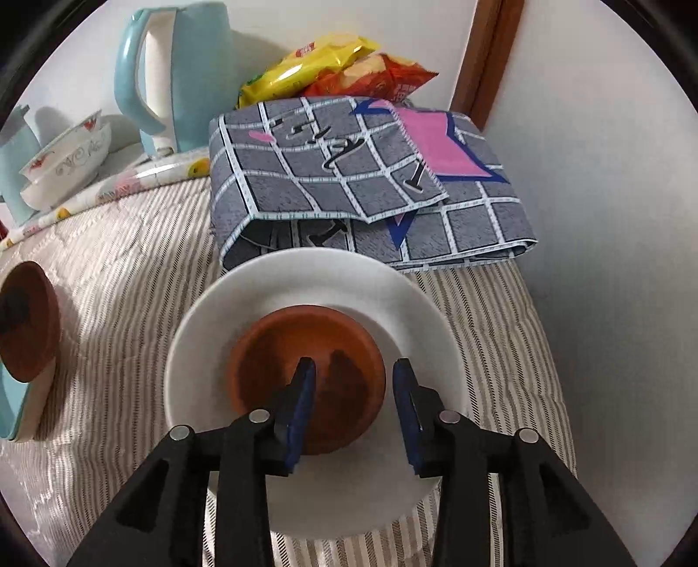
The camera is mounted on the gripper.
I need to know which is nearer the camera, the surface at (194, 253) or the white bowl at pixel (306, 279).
the white bowl at pixel (306, 279)
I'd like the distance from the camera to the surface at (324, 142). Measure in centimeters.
19.8 centimeters
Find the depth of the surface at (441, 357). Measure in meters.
0.109 meters
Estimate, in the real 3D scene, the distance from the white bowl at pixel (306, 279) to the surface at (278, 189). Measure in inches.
2.4 inches
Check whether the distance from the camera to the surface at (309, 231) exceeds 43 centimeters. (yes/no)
no
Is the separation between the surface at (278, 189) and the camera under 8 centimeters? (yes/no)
no
